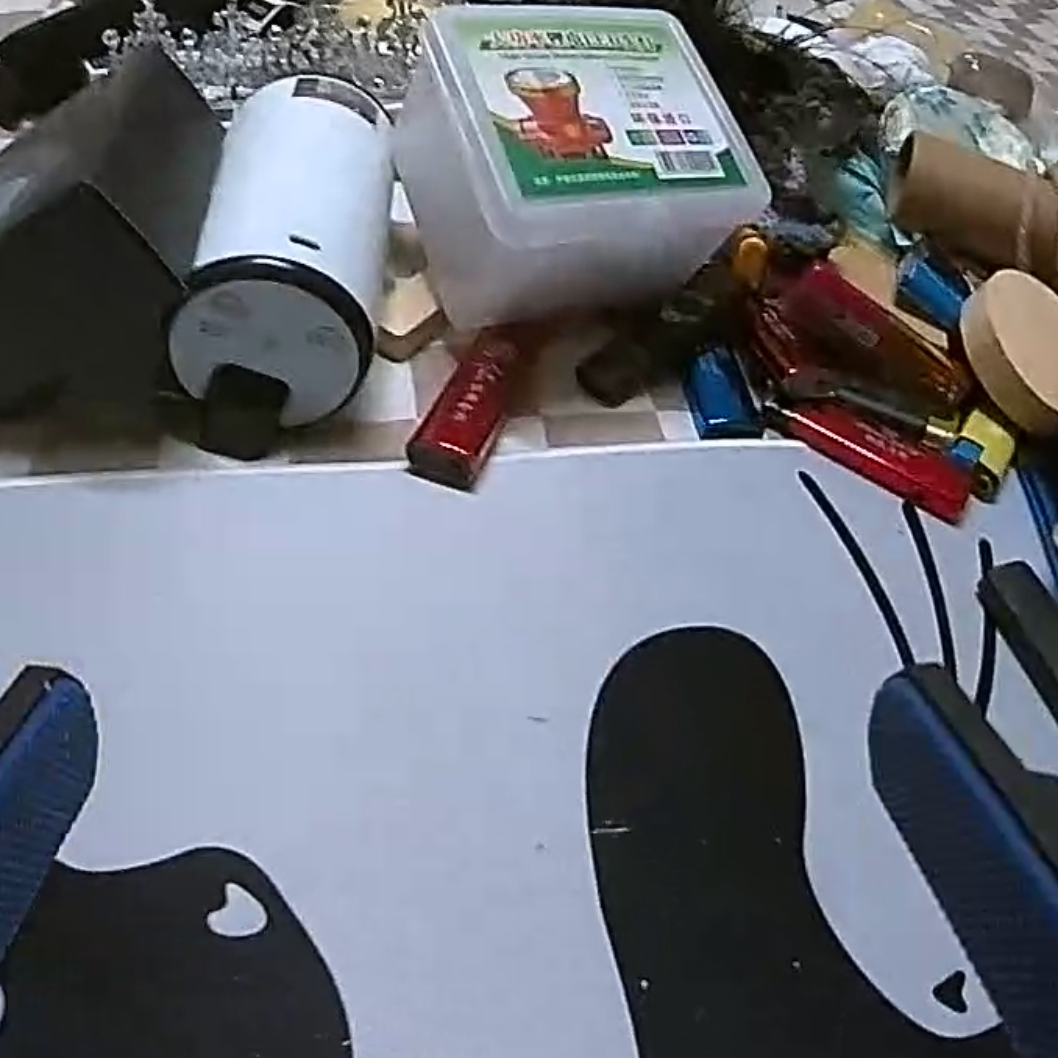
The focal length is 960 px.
in the image, relative to the black box at (46,275), is the white cylinder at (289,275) left or right?
Answer:
Right
If the white cylinder were picked up and set down at the white container at (575,163), which way would it have moved across the image: left or right?
Answer:
Right
Is the white cylinder too big across to fit between gripper fingers set to 30 mm? Write 1 for yes and 0 for no.
Answer:
1
